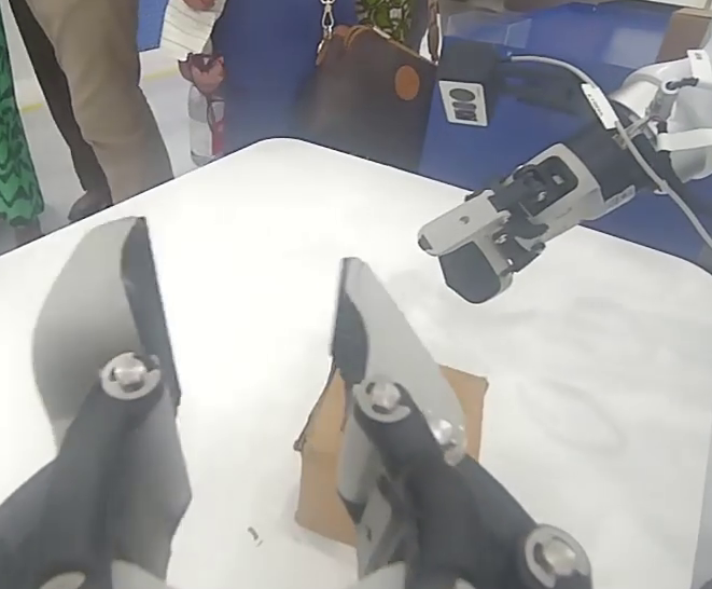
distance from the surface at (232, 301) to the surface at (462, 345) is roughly 8.0 in
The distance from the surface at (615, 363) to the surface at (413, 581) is 17.3 in.
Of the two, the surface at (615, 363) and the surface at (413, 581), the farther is the surface at (615, 363).
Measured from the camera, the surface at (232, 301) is 18.3 in away.
